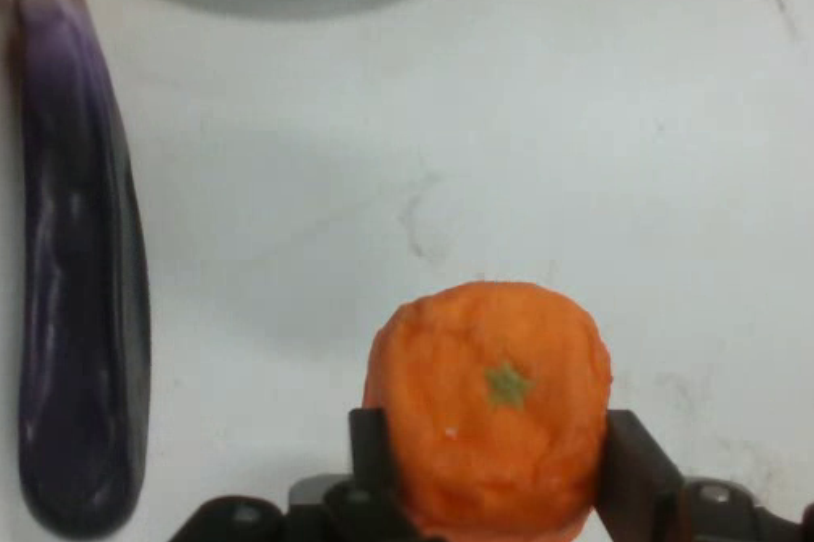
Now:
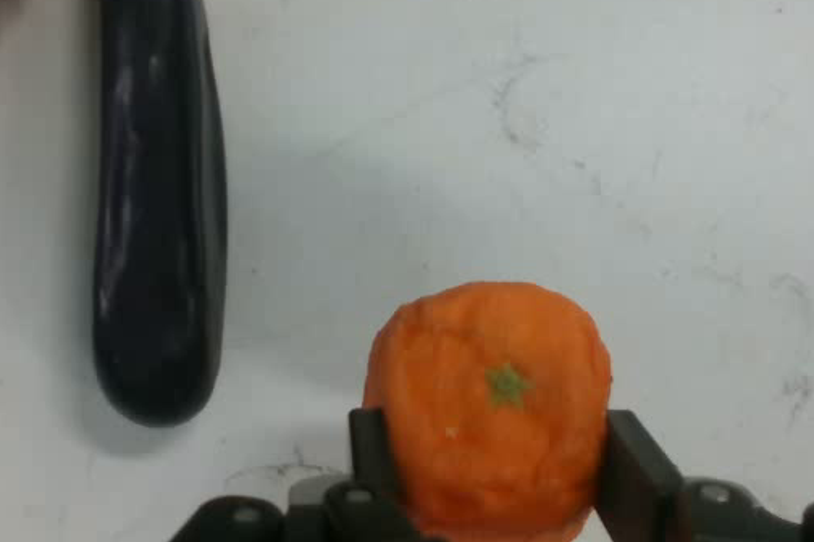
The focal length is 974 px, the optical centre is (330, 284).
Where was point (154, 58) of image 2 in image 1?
[75, 194]
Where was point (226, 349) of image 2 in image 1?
[151, 461]
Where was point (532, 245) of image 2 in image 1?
hidden
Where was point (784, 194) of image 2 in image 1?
[666, 300]
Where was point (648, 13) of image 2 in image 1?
[538, 135]
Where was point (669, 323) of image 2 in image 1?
hidden
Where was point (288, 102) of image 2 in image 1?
[207, 222]
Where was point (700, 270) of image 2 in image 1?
hidden
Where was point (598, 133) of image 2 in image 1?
[496, 246]
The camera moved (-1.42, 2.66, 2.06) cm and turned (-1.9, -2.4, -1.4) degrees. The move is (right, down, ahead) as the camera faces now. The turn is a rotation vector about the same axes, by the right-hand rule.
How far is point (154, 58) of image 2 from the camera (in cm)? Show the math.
In image 1: (75, 194)
Lens distortion: small
Corrected for the turn = (75, 194) rotated by (1.9, 2.4, 1.4) degrees = (120, 157)
Disparity in y = 157 - 58 = 99 px
Pixels from centre = 157 - 284 = -127 px
Depth = (focal length × move down - pixels from centre × move ahead) / disparity = (974 × 2.66 - (-127) × 2.06) / 99 = (2590.84 - (-261.62)) / 99 = 2852.46 / 99 = 28.8 cm
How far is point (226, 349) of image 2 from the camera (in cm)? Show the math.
In image 1: (151, 461)
Lens distortion: small
Corrected for the turn = (151, 461) rotated by (1.9, 2.4, 1.4) degrees = (190, 423)
Disparity in y = 423 - 349 = 74 px
Pixels from centre = 423 - 284 = 139 px
Depth = (focal length × move down - pixels from centre × move ahead) / disparity = (974 × 2.66 - 139 × 2.06) / 74 = (2590.84 - 286.34) / 74 = 2304.5 / 74 = 31.1 cm
